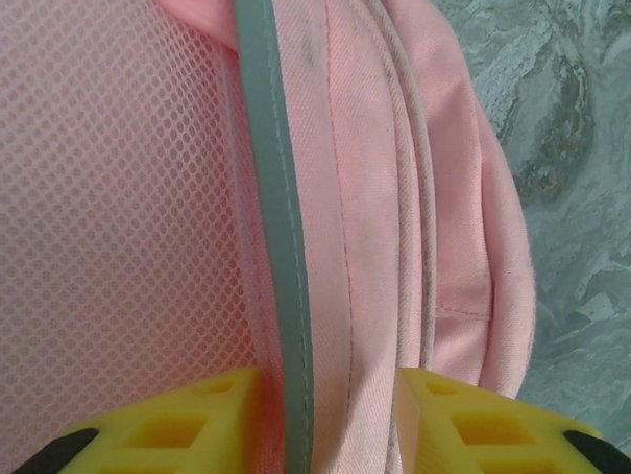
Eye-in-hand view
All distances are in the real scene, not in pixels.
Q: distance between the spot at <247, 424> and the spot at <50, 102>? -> Approximately 7.0 cm
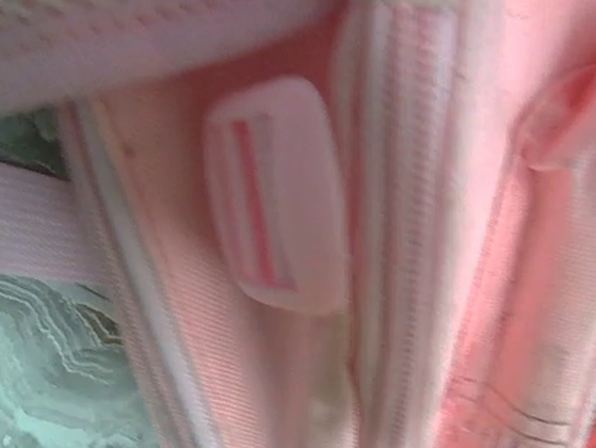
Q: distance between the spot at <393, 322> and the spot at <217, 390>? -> Approximately 4.2 cm
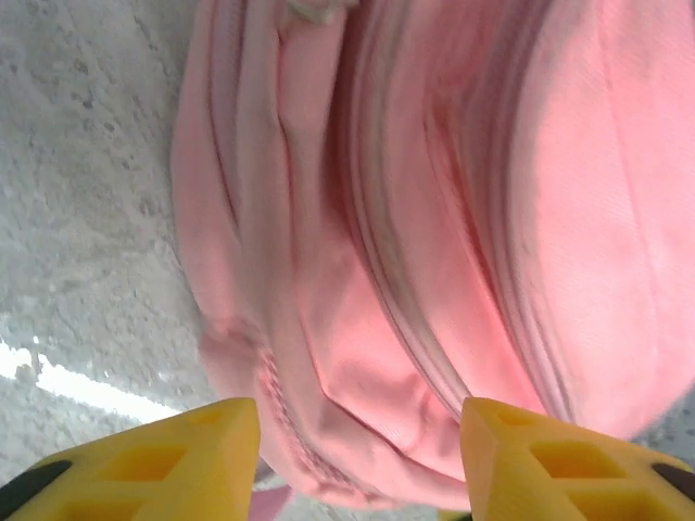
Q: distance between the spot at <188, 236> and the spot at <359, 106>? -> Approximately 7.5 cm
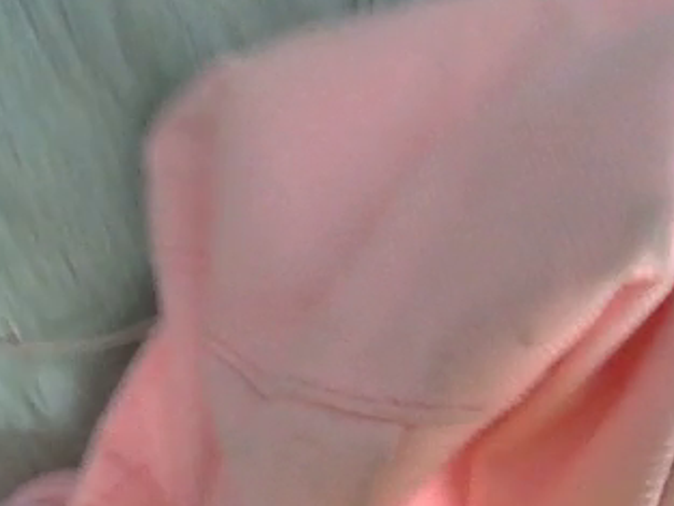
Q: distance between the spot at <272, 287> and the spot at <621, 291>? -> Approximately 5.6 cm
